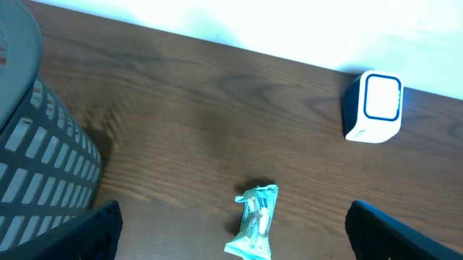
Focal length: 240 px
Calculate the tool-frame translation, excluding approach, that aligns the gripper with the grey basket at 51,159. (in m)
0.177 m to the left, 0.053 m down

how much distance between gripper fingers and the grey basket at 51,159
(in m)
around 0.219 m

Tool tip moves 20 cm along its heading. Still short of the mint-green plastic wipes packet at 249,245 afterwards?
no

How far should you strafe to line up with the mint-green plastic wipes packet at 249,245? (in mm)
25 mm to the right

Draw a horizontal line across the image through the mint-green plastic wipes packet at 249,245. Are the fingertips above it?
yes

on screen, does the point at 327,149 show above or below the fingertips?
above

